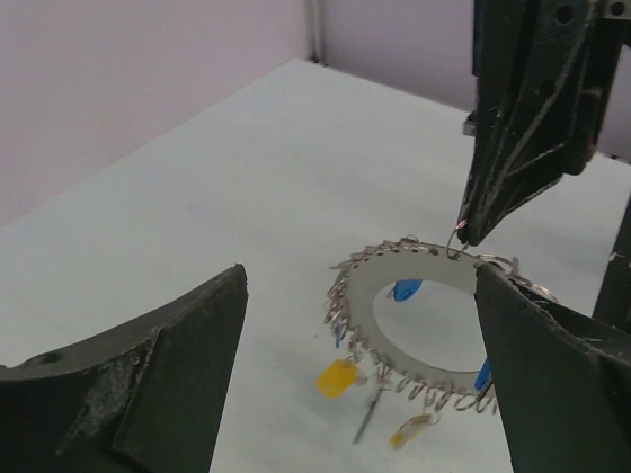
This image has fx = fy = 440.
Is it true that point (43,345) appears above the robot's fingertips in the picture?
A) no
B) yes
A

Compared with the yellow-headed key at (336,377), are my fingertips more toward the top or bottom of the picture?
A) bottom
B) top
B

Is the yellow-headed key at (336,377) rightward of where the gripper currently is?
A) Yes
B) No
B

